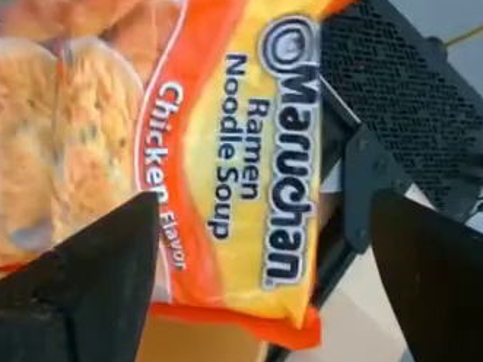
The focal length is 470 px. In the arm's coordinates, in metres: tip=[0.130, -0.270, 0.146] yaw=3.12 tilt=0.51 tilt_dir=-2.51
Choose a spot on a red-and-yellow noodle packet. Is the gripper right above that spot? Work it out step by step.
Red-and-yellow noodle packet: at (183, 102)
Going straight down, the gripper lands at: (174, 172)
Gap right in the picture ~ 0.003 m
Gap up in the picture ~ 0.024 m
Picture right, in the arm's axes = (cos(yaw), sin(yaw)) = (cos(3.12), sin(3.12)) = (-1.000, 0.022)
Picture up, in the arm's axes = (-sin(yaw), cos(yaw)) = (-0.022, -1.000)
Move = gap right * picture right + gap up * picture up = 0.003 * (-1.000, 0.022) + 0.024 * (-0.022, -1.000) = (-0.004, -0.024) m
Goal = tip + move = (0.130, -0.270) + (-0.004, -0.024) = (0.126, -0.294) m
Distance to move = sqrt((-0.004)**2 + (-0.024)**2) = 0.024 m
Lined up (within 0.02 m)? 0.024 >= 0.02, so no
